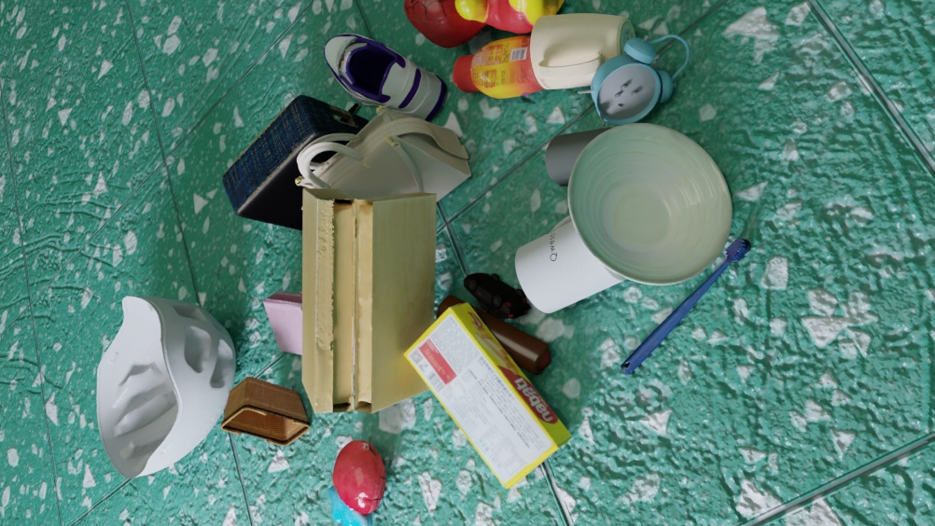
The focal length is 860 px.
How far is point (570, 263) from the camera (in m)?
0.920
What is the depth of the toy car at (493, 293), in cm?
103.5
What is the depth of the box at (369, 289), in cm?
101.0
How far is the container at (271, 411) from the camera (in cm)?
120.5
